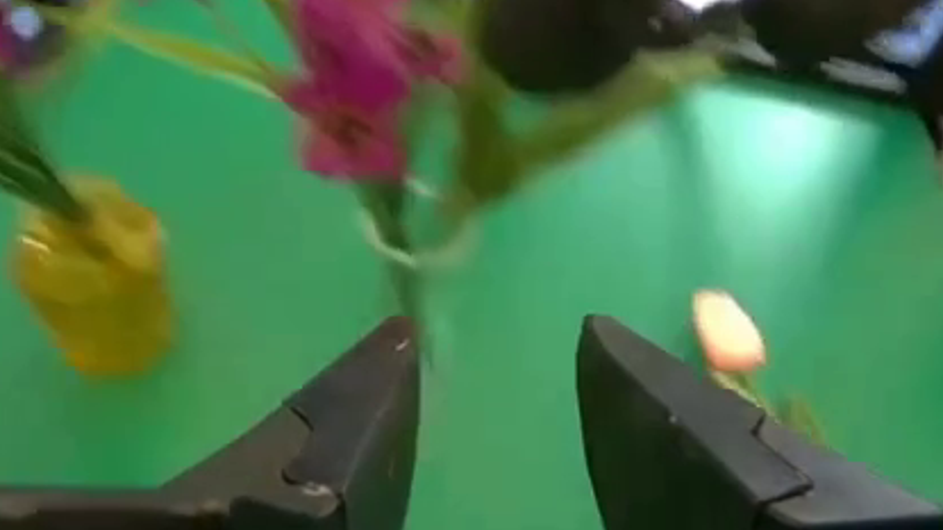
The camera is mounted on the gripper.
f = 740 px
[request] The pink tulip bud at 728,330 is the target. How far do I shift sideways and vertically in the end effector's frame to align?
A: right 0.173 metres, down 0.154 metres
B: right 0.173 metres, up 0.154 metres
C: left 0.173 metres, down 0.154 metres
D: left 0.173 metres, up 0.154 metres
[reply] A
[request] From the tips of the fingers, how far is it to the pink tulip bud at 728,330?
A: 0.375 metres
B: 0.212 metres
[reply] A
